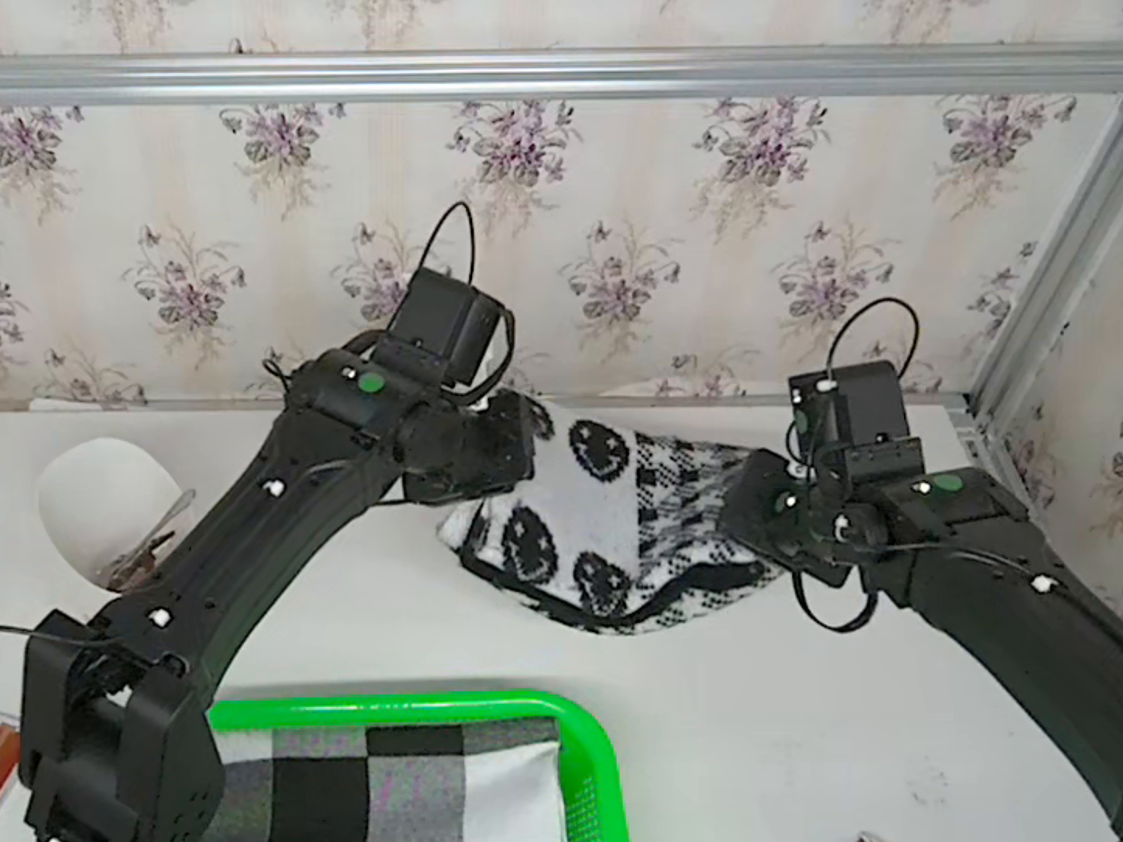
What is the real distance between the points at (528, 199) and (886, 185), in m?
0.340
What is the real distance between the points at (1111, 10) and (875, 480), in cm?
57.9
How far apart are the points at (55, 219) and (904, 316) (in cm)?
87.3
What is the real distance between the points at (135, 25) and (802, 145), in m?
0.608
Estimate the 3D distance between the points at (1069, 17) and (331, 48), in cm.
62.3
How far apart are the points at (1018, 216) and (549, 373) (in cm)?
48.0
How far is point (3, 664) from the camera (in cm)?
56.3
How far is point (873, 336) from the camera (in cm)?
124.1
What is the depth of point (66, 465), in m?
0.944
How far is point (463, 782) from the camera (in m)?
0.889
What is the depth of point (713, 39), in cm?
98.4
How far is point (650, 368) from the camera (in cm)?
124.0
